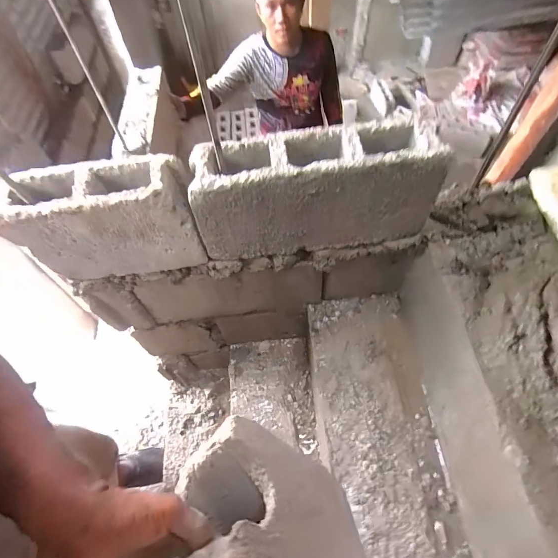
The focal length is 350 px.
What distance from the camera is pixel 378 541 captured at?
24.40 inches

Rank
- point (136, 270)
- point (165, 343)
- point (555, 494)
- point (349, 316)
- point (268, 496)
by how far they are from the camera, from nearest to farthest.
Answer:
point (268, 496) < point (555, 494) < point (136, 270) < point (349, 316) < point (165, 343)

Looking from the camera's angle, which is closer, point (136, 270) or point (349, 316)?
point (136, 270)

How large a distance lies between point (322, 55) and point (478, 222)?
4.118ft

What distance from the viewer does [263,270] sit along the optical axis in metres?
0.707

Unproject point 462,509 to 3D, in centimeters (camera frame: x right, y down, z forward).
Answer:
(32.7, 41.2, 63.1)

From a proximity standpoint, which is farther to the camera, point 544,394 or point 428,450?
point 428,450

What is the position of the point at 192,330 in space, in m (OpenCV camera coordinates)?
(-0.228, 0.133, 0.917)

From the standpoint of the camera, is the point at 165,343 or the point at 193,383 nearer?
the point at 165,343

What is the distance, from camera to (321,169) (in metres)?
0.510

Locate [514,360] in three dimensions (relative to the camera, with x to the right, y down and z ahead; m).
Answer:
(0.354, 0.123, 0.529)

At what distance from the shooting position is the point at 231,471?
1.245 ft

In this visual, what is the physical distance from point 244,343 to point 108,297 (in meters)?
0.441

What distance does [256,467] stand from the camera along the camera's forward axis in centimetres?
36.4

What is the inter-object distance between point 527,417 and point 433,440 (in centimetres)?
21.8

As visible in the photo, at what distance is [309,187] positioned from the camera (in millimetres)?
528

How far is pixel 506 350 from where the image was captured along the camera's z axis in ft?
1.759

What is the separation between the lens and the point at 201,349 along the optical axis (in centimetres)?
103.5

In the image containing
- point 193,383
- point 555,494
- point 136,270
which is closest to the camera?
point 555,494

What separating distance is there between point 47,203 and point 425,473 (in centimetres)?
79.5

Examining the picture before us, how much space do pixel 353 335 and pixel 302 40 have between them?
4.329 ft

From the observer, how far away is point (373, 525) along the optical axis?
631 millimetres

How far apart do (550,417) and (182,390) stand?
0.987 meters
